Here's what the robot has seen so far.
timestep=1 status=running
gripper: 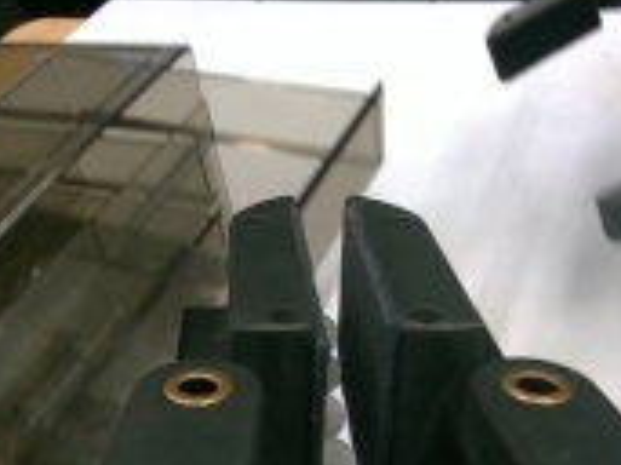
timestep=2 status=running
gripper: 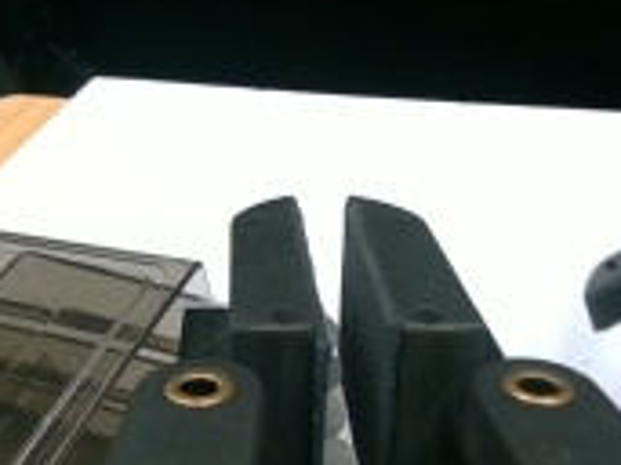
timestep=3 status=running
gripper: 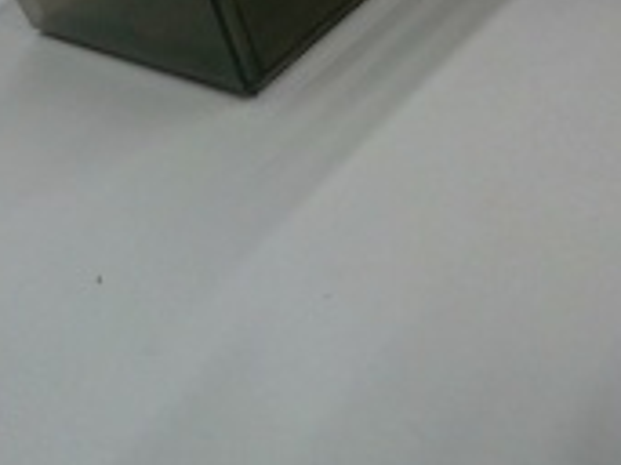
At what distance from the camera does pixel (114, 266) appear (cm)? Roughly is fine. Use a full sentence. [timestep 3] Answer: The range from the camera to pixel (114, 266) is 21cm.
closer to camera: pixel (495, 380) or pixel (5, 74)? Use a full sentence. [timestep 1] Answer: For pixel (495, 380) versus pixel (5, 74), closer to the camera is pixel (495, 380).
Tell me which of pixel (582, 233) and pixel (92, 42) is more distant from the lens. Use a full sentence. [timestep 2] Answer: Of pixel (582, 233) and pixel (92, 42), the more distant from the viewpoint is pixel (92, 42).
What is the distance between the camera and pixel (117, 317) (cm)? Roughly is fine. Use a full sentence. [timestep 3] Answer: Relative to the camera, pixel (117, 317) sits at a depth of 19cm.
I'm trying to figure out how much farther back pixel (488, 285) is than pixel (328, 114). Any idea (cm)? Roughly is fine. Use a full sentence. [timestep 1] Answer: Seen from the camera, pixel (488, 285) lies further off than pixel (328, 114) by about 5cm.
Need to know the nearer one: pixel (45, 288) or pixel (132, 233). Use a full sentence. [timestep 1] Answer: Out of pixel (45, 288) and pixel (132, 233), closest to the camera is pixel (45, 288).
